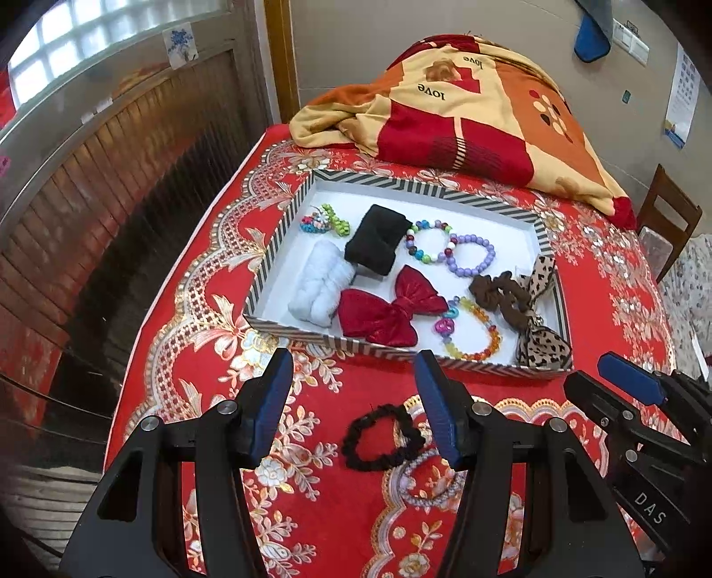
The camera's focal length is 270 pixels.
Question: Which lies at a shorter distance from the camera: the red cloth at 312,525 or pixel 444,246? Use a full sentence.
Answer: Of the two, the red cloth at 312,525 and pixel 444,246, the one nearest the camera is the red cloth at 312,525.

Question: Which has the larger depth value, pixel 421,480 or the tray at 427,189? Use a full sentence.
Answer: From the camera's viewpoint, the farther of pixel 421,480 and the tray at 427,189 is the tray at 427,189.

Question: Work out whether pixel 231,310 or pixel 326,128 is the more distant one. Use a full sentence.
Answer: Measured from the camera, the farther of pixel 231,310 and pixel 326,128 is pixel 326,128.

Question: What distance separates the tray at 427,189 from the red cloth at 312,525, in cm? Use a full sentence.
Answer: The distance from the tray at 427,189 to the red cloth at 312,525 is 39.6 centimeters.

